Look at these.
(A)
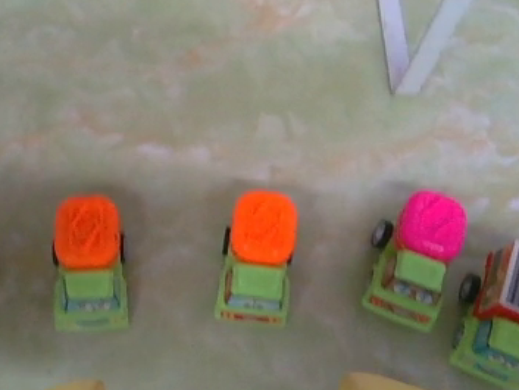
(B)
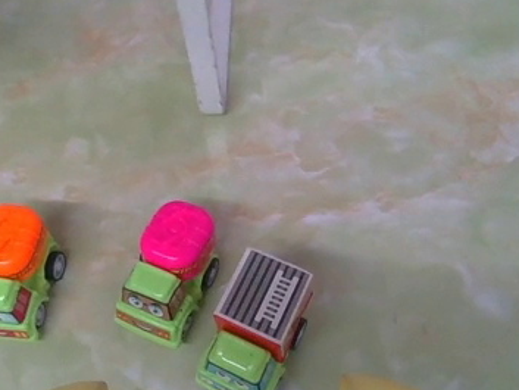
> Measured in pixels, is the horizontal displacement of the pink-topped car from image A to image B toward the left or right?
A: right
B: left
B
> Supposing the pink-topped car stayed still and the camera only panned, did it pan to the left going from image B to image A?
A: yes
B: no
A
